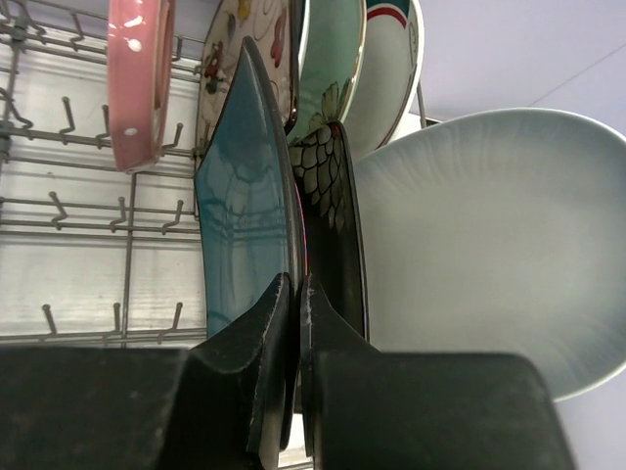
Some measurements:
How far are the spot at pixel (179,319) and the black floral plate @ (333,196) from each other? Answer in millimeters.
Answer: 218 millimeters
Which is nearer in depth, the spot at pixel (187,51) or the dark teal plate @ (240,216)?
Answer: The dark teal plate @ (240,216)
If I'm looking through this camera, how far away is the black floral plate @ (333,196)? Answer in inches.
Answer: 10.7 inches
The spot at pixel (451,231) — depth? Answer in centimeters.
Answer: 27.8 centimeters
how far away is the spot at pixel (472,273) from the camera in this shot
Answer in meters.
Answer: 0.260 meters
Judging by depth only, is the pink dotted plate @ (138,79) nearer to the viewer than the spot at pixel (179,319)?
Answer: Yep
